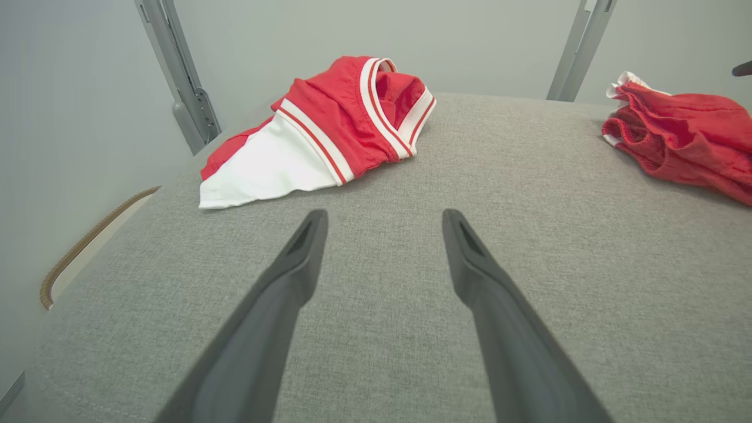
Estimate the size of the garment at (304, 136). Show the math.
Physical size: about 24.8 cm
Opposite edges: (202, 178), (425, 87)
Apparent size = sqrt((425 - 202)^2 + (178 - 87)^2) = 241 px
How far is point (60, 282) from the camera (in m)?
0.43
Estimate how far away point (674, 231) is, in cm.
22.5
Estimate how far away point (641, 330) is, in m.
0.18
